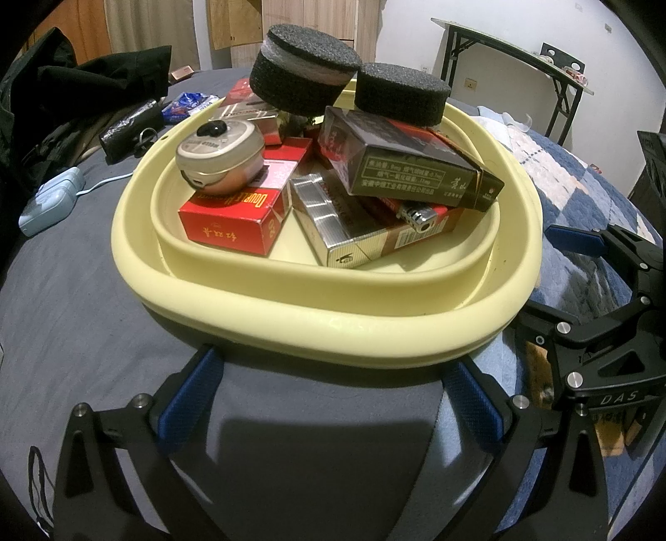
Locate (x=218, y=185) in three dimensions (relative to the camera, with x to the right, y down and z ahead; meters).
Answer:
(-0.052, -0.041, 0.109)

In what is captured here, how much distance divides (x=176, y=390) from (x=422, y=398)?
101mm

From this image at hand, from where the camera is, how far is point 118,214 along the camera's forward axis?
0.10 m

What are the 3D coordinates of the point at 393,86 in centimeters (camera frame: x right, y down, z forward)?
(3.8, -11.1, 12.1)

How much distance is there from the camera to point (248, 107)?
0.454 ft

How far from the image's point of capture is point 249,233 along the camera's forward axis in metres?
0.12

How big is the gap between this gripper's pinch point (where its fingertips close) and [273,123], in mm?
128

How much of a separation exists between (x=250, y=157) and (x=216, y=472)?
0.14 m

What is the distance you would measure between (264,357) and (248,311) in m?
0.04

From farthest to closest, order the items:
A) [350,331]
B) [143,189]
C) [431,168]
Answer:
1. [143,189]
2. [431,168]
3. [350,331]

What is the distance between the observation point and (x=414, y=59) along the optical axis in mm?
1278

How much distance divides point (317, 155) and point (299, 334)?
128 millimetres

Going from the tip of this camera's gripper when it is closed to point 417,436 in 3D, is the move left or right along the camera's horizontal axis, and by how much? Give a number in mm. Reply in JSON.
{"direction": "right", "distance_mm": 39}

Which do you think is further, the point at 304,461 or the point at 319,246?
the point at 319,246

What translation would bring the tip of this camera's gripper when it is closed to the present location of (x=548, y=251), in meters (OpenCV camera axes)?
(0.165, -0.051, 0.011)

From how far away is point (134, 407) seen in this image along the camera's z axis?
6.2 centimetres

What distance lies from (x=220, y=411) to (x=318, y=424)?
0.04 meters

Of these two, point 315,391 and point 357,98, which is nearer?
point 315,391

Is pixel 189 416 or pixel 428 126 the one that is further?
pixel 428 126

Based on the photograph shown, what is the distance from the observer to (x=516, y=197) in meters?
0.12

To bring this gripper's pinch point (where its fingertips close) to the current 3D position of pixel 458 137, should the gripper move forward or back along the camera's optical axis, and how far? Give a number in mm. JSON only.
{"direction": "forward", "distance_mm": 48}

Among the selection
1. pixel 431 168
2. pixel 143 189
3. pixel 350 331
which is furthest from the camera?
pixel 143 189

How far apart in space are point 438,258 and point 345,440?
100 mm

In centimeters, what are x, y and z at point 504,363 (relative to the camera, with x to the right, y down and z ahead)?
(8.9, 4.6, 10.3)

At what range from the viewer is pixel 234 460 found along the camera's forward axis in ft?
0.27

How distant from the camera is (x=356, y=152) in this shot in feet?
0.29

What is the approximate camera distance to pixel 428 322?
7.3 cm
